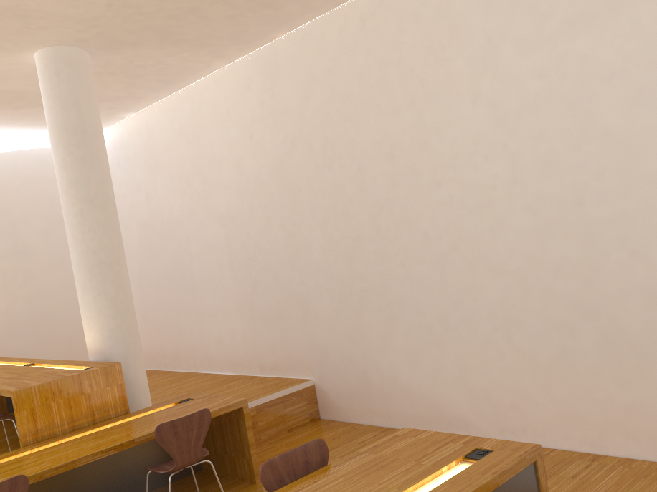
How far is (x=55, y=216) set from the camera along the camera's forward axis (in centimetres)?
813

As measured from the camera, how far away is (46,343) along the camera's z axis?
7.88 m

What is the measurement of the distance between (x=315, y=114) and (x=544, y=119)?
2.11 meters

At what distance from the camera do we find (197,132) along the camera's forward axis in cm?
681

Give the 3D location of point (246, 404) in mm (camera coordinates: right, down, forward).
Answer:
(-582, 1123, 4497)

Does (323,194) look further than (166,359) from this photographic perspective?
No

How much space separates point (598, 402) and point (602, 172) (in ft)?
4.63

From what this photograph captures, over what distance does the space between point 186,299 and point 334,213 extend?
9.17ft

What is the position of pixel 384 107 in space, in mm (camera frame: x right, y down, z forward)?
(430, -1056, 4864)

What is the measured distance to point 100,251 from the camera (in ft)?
17.0

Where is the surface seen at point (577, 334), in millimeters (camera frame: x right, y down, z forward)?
(1554, 550, 3951)

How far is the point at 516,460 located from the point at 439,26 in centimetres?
304

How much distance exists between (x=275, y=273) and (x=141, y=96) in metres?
2.60

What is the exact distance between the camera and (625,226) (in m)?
3.66

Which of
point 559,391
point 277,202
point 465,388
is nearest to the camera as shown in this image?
point 559,391

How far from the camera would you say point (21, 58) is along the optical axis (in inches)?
209

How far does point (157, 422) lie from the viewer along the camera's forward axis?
14.0 ft

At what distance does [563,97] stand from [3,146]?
22.4 feet

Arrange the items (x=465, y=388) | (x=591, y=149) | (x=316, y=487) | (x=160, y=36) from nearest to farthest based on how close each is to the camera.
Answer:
(x=316, y=487) < (x=591, y=149) < (x=465, y=388) < (x=160, y=36)

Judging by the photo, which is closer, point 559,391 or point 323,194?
point 559,391

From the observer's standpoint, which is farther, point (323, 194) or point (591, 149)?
point (323, 194)

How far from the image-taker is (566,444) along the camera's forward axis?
4.10m

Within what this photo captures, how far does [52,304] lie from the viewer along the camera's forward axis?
26.1ft
